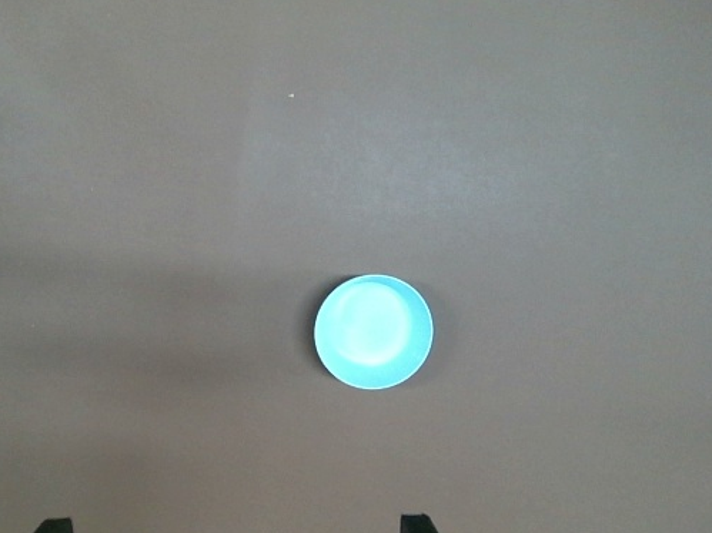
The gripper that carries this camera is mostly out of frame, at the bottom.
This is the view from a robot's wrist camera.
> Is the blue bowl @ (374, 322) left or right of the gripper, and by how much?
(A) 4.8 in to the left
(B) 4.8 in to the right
B
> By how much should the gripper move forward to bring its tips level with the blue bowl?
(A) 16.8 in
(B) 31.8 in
A
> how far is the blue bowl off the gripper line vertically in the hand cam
0.5 in up.
